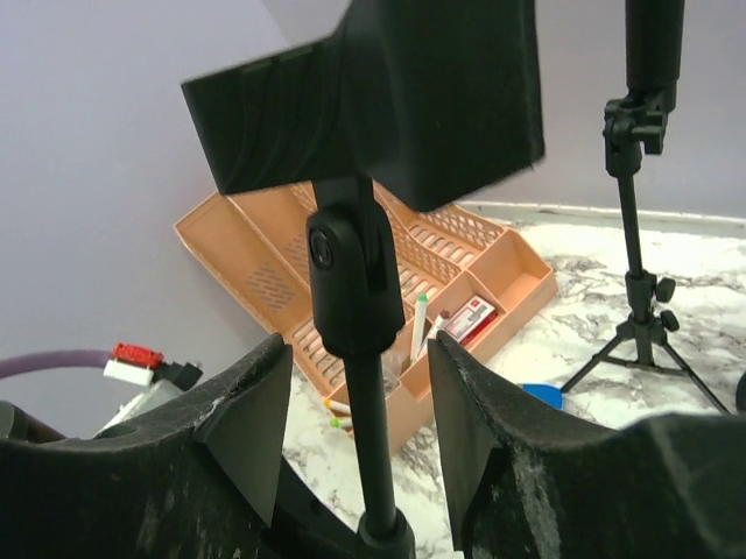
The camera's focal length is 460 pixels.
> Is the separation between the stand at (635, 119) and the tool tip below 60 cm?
yep
